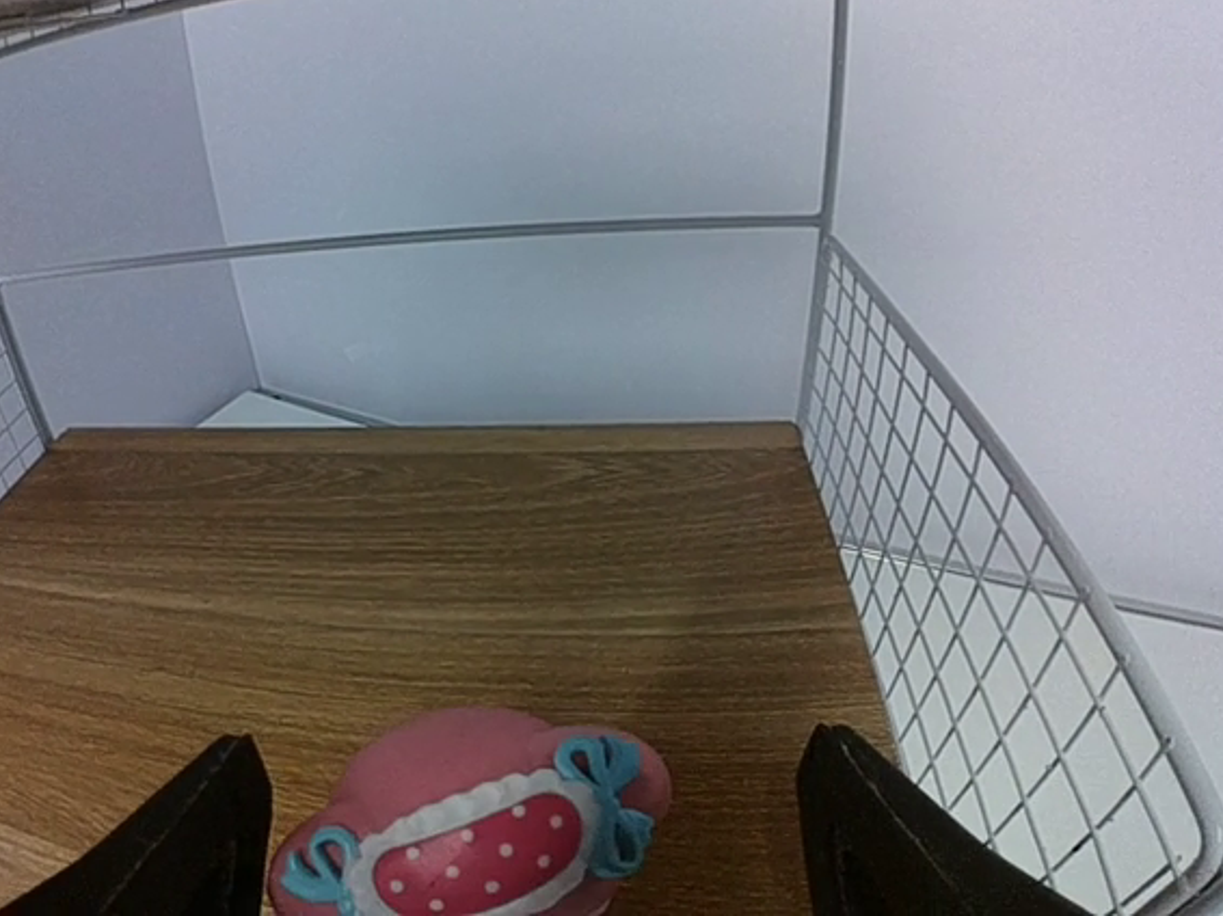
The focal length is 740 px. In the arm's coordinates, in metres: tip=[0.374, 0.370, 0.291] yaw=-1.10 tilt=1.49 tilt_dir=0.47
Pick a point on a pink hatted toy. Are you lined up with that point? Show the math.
Pink hatted toy: at (474, 813)
Going straight down, the gripper lands at: (533, 778)
Gap right in the picture ≈ -0.006 m
Gap up in the picture ≈ -0.012 m
Picture right, in the arm's axes = (cos(yaw), sin(yaw)) = (cos(-1.10), sin(-1.10)) = (0.454, -0.891)
Picture up, in the arm's axes = (-sin(yaw), cos(yaw)) = (0.891, 0.454)
Move = gap right × picture right + gap up × picture up = -0.006 × (0.454, -0.891) + (-0.012) × (0.891, 0.454) = (-0.013, 0.000) m
New position = tip + move = (0.374, 0.370) + (-0.013, 0.000) = (0.361, 0.370) m
Length of the move = √((-0.013)² + 0.000²) = 0.013 m
Lined up (within 0.02 m)? 0.013 < 0.02, so yes
